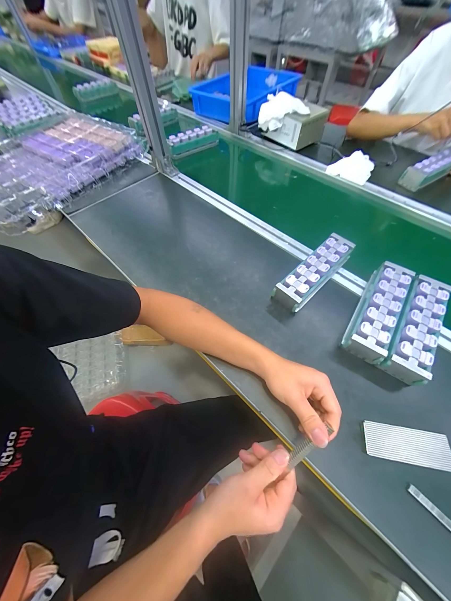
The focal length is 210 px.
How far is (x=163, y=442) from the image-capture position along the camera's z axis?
0.41 m

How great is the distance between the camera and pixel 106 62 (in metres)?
1.13

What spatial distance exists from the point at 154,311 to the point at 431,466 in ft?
1.42

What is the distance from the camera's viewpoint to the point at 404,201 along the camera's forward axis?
1.856 ft

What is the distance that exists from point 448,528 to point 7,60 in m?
2.76

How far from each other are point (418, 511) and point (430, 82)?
102.1cm

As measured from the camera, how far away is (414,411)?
0.32 meters

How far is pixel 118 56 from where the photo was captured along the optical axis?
1.10m

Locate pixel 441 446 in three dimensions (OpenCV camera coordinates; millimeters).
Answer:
(293, 198, 274)

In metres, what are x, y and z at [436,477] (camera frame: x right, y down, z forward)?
(0.286, 0.240, 0.273)

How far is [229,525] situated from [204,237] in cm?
51.6

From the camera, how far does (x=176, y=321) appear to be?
1.079 feet

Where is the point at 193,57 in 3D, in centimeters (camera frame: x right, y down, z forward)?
(-15.6, -119.2, 106.3)

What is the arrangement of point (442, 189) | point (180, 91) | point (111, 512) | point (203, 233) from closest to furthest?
1. point (111, 512)
2. point (203, 233)
3. point (442, 189)
4. point (180, 91)

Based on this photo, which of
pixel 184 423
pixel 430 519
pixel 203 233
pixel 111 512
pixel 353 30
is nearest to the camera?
pixel 430 519

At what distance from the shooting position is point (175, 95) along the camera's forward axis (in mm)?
984

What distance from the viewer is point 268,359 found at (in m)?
0.30

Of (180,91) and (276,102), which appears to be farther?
(180,91)

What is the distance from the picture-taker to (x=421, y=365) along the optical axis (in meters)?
0.30

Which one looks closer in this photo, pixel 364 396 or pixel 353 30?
pixel 364 396

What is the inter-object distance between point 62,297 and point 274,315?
0.32 metres

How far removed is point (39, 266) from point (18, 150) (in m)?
0.76

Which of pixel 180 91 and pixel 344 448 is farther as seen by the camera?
pixel 180 91
